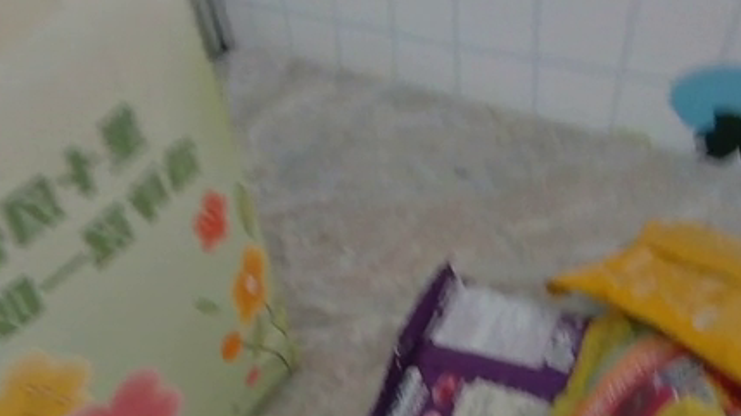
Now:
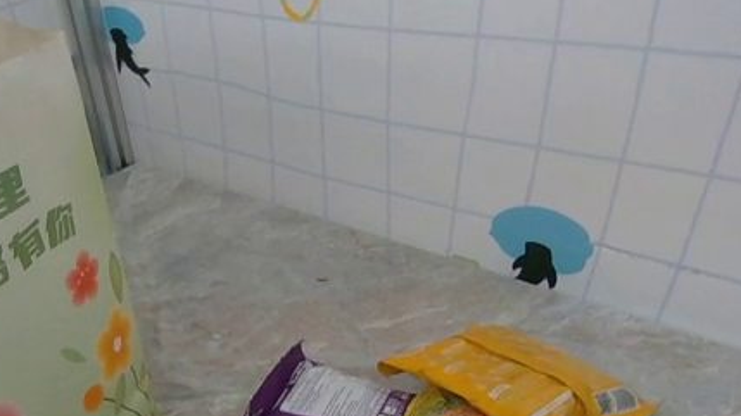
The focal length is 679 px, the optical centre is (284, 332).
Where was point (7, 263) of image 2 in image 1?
[128, 219]
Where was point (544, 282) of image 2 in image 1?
[737, 157]
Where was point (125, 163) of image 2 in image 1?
[225, 47]
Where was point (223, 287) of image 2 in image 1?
[349, 189]
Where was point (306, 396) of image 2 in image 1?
[462, 324]
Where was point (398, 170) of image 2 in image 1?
[549, 30]
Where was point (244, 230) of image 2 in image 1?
[366, 118]
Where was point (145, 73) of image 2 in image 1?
out of view
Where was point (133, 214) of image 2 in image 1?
[241, 109]
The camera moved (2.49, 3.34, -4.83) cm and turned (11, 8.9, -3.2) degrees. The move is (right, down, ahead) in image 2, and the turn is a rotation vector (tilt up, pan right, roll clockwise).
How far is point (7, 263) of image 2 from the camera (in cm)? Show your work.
Same point in image 1: (128, 219)
Lens distortion: small
Without the rotation = (128, 219) rotated by (-11, -8.9, 3.2) degrees = (18, 336)
Shift in y = 336 - 263 = 73 px
Pixels from centre = 336 - 332 = 4 px
Depth = (focal length · move down - pixels from centre · move ahead) / shift = (679 · 3.34 - 4 · (-4.83)) / 73 = (2267.86 - (-19.32)) / 73 = 2287.18 / 73 = 31.3 cm
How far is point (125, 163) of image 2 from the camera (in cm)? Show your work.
Same point in image 1: (225, 47)
Lens distortion: small
Without the rotation = (225, 47) rotated by (-11, -8.9, 3.2) degrees = (135, 180)
Shift in y = 180 - 163 = 17 px
Pixels from centre = 180 - 332 = -152 px
Depth = (focal length · move down - pixels from centre · move ahead) / shift = (679 · 3.34 - (-152) · (-4.83)) / 17 = (2267.86 - 734.16) / 17 = 1533.7 / 17 = 90.2 cm
